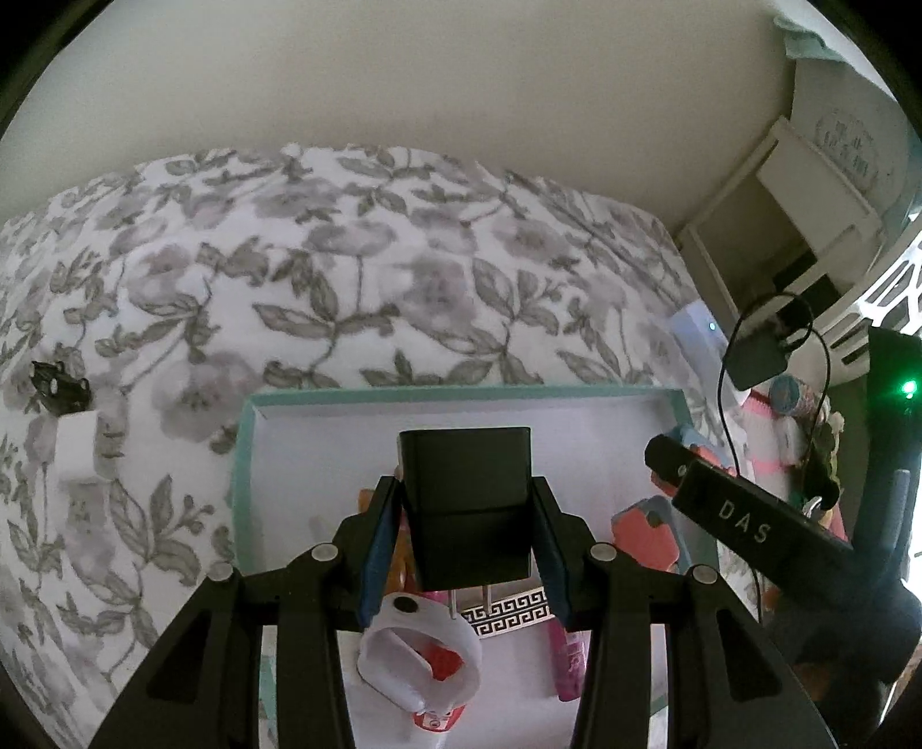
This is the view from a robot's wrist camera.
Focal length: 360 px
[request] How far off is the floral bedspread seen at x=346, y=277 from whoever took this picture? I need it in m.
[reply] 0.217 meters
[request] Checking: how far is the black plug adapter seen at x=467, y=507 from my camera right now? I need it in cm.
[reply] 10.1 centimeters
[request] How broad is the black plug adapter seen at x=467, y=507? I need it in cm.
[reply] 3.7 centimeters
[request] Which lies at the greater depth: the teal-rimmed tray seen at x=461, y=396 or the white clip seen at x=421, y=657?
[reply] The teal-rimmed tray
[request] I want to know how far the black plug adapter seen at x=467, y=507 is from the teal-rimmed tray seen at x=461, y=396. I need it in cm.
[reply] 9.6 centimeters
